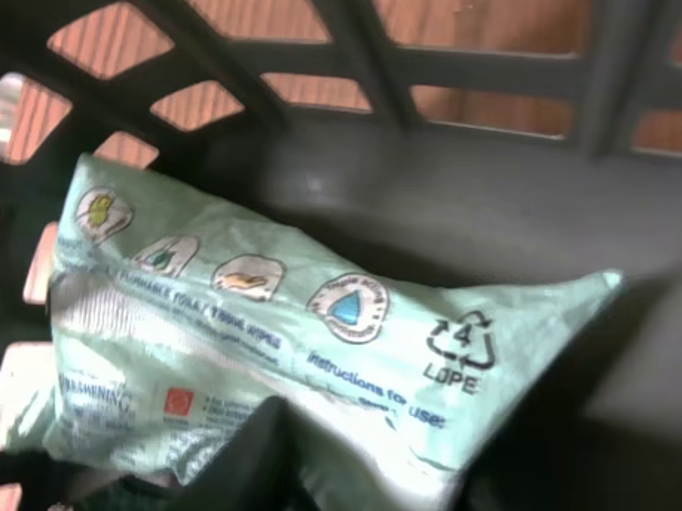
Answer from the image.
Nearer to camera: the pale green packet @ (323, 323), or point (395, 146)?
The pale green packet @ (323, 323)
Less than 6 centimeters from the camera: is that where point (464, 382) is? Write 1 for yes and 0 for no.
0
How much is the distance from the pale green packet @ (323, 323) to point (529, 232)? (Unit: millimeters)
47 millimeters
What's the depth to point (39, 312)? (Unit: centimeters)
10.7 centimeters
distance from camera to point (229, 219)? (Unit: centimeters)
9.7 centimeters
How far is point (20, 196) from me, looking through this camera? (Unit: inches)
3.8 inches
